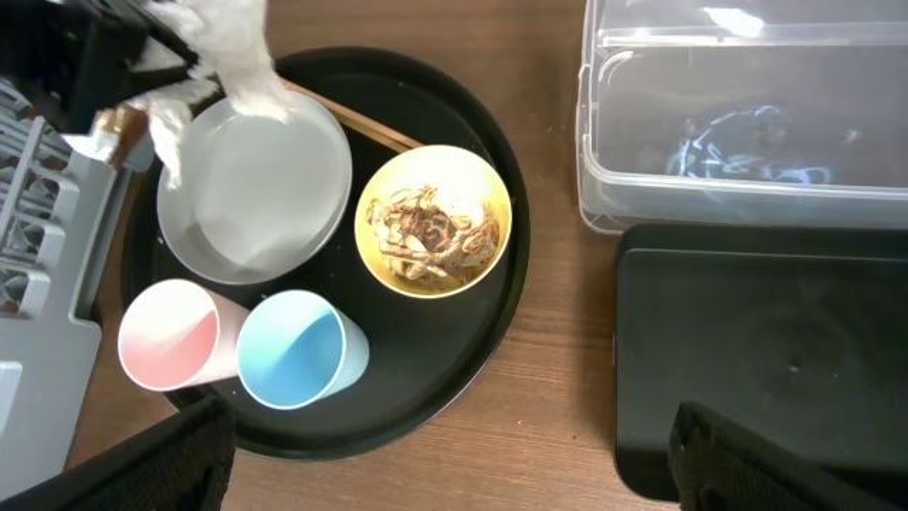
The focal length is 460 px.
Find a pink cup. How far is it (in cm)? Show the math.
Location: (180, 325)
Endpoints: (120, 326), (234, 348)
Size in the image = √((234 − 120)² + (348 − 326)²) = 116 px
Real size ≈ 8.4 cm
Depth = focal length × real size ÷ size in the image = 460 × 8.4 ÷ 116 = 33.3 cm
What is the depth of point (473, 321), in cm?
37.0
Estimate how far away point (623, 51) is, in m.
0.408
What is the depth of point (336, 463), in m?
0.362
